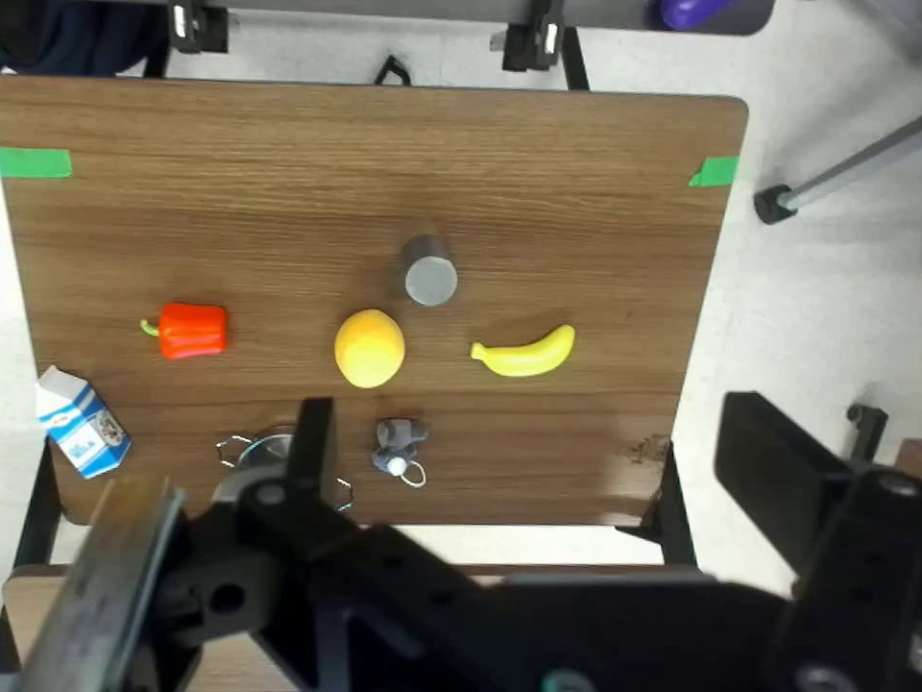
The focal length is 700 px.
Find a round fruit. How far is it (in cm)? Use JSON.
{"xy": [371, 348], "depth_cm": 62.0}
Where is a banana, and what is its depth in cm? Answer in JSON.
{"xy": [526, 355], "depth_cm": 67.1}
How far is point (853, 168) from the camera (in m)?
1.135
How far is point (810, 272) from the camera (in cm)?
138.0
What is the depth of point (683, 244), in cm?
64.2
